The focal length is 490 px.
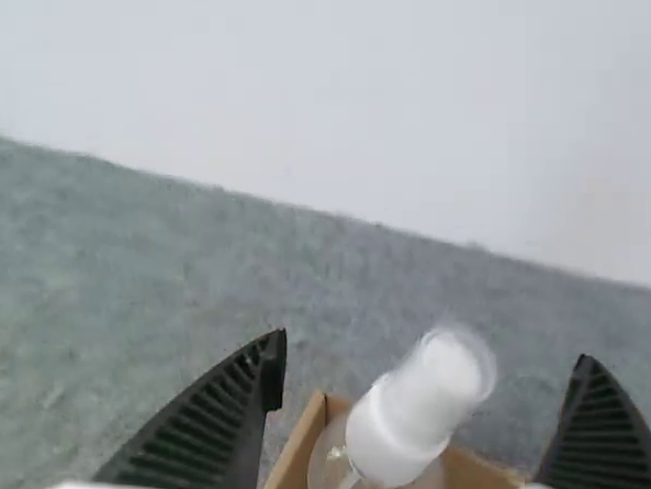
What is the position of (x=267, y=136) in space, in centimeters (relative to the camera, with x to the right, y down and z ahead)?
(-5.4, -9.9, 45.9)

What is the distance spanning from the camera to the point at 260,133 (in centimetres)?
45.8

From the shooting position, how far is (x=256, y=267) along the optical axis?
39.5 centimetres

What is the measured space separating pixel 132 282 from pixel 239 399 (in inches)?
12.03

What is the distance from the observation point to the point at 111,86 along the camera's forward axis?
0.460 m

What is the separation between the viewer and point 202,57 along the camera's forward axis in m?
0.420

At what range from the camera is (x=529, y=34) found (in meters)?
0.338

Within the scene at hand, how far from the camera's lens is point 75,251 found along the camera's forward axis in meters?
0.399

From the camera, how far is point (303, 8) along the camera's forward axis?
371 mm

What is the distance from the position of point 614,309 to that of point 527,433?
134 mm

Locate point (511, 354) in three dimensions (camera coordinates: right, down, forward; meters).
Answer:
(0.133, 0.079, 0.352)

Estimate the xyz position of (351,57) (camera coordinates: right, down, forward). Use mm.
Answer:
(21, -146, 389)

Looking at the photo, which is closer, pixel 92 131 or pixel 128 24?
pixel 128 24

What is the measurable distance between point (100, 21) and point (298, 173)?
204mm

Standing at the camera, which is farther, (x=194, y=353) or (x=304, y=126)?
(x=304, y=126)

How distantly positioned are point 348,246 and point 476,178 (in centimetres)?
12.8

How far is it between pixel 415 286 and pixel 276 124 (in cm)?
19.1

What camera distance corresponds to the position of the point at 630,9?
31.1 cm

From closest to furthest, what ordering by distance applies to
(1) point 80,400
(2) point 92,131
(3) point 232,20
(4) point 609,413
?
(4) point 609,413
(1) point 80,400
(3) point 232,20
(2) point 92,131

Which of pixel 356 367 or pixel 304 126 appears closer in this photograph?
pixel 356 367

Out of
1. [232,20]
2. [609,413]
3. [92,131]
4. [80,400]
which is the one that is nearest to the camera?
[609,413]

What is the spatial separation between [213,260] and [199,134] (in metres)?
0.143

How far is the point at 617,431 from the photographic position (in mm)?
84
